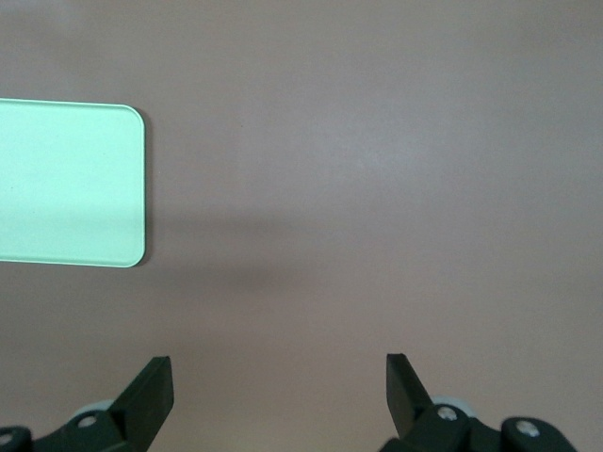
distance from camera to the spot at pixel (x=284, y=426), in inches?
It's 25.8 inches away.
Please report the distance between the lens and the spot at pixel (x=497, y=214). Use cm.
I'd estimate 59.8 centimeters.
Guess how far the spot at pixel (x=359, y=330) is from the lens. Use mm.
Around 629 millimeters.
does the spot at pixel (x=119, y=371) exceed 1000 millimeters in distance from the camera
no
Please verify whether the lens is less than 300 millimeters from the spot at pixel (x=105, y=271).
no
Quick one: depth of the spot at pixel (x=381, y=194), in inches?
Looks like 23.5 inches.
